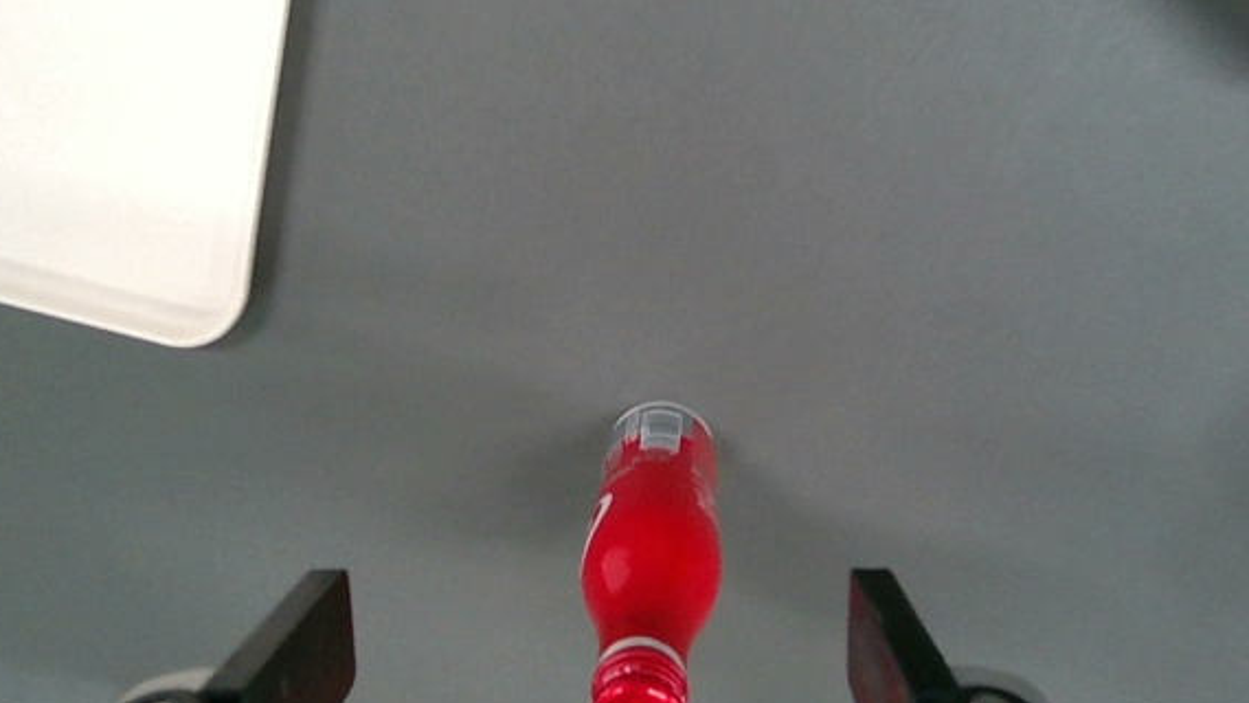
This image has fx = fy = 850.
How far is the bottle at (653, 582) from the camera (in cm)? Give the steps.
Actual span ≈ 4.9 cm
Opposite edges: (582, 582), (721, 582)
Span in pixels = 721 − 582 = 139 px
Depth = focal length × actual span ÷ span in pixels = 850 × 4.9 ÷ 139 = 30.0 cm
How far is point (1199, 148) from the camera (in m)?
0.375
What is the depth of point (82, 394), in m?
0.418
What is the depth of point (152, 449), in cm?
42.5
